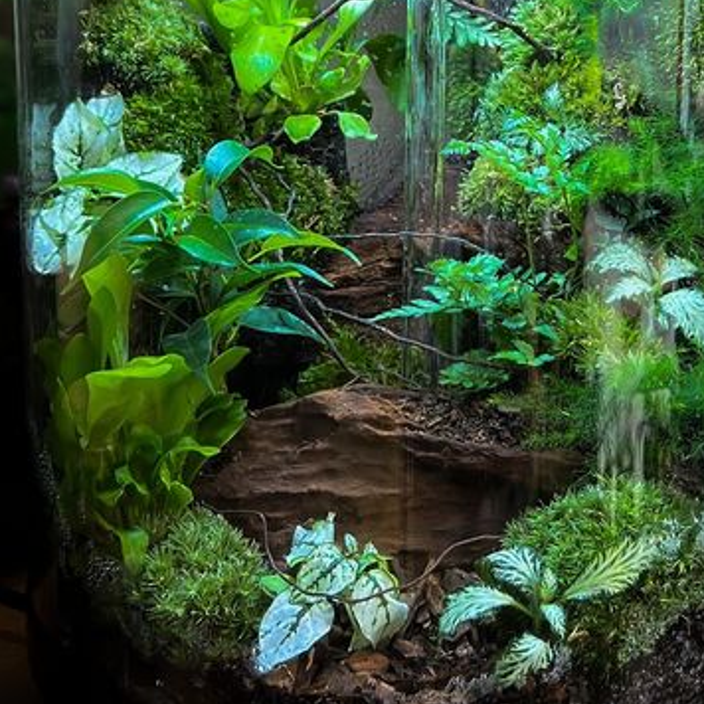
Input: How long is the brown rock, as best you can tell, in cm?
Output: 11.4 cm.
